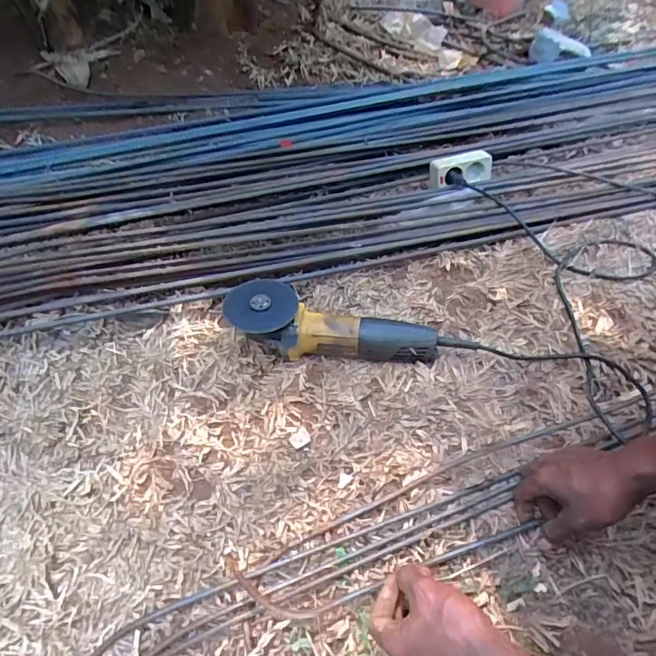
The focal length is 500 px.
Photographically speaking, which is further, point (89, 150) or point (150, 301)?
point (89, 150)

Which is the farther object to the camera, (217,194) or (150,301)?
(217,194)

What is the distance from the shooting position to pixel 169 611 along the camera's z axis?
1.748 feet

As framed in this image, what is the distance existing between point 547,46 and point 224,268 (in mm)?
1174

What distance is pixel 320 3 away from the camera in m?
1.183

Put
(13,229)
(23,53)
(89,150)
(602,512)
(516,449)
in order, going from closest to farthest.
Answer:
(602,512), (516,449), (13,229), (89,150), (23,53)

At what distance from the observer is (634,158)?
3.394 ft

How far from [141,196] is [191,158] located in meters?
0.140

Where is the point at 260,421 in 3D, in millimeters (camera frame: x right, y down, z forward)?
(-90, 125, 664)

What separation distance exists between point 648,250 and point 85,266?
0.935 m

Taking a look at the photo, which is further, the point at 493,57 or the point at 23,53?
the point at 493,57

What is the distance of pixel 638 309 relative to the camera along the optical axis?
76.8cm

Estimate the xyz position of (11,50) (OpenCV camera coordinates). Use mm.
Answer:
(-713, -626, 1119)

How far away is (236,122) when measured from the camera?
3.497 feet

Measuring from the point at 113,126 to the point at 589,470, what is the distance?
1.062m

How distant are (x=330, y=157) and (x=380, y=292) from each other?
37.5 cm

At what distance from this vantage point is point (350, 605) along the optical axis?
1.768 feet

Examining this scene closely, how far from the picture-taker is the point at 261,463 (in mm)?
619

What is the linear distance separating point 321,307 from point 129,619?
485 mm

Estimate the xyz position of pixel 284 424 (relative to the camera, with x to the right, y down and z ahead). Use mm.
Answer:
(-58, 129, 665)

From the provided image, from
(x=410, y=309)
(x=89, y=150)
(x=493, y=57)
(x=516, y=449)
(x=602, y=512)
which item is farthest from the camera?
(x=493, y=57)

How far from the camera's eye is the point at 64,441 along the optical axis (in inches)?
25.92

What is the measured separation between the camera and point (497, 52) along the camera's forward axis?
1.439m
